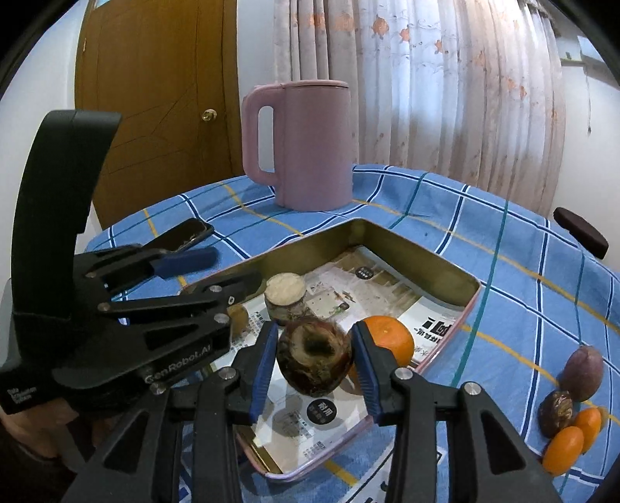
closest between the pale cut fruit at (285, 290) and point (462, 101): The pale cut fruit at (285, 290)
closest between the black phone at (182, 234) and the dark brown mangosteen-like fruit at (314, 360): The dark brown mangosteen-like fruit
closest between the pink jug at (306, 143) and the gold metal tray at (391, 236): The gold metal tray
closest between point (431, 215) and point (331, 308): Point (331, 308)
closest between point (138, 177) and point (348, 205): Point (348, 205)
closest between point (436, 364) and point (152, 147): Point (436, 364)
